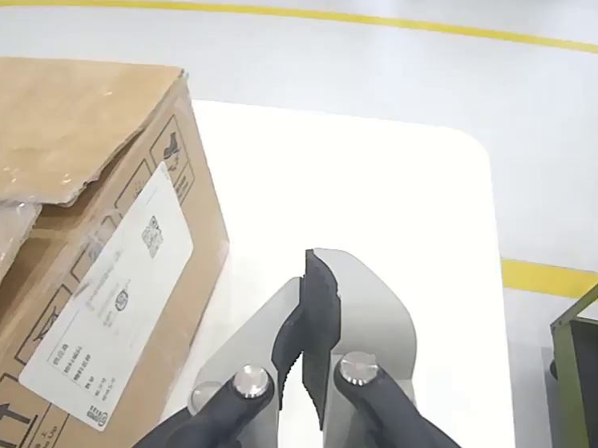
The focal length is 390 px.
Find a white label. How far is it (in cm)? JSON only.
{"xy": [83, 364], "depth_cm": 17.9}
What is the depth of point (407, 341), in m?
0.100
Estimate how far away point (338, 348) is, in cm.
10.0
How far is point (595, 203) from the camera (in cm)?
120.3
